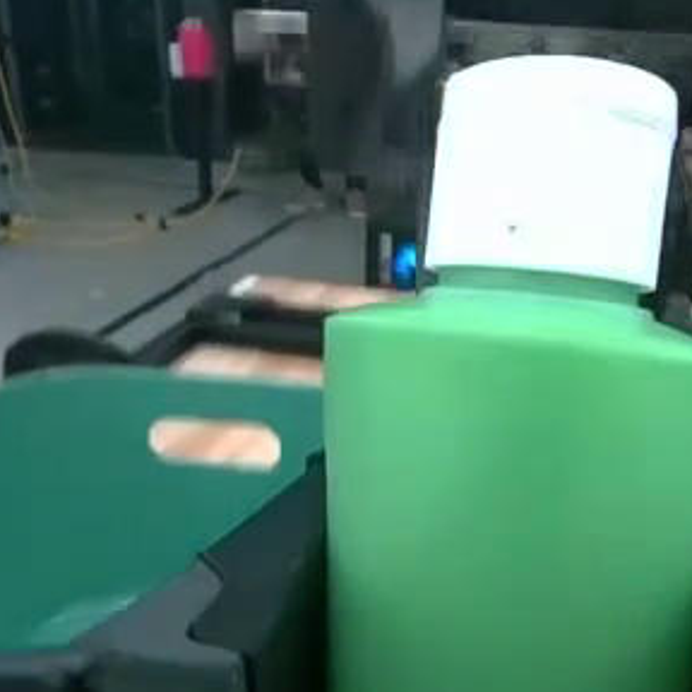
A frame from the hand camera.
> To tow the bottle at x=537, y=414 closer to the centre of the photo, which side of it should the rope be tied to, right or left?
left
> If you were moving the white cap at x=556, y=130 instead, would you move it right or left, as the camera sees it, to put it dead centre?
left
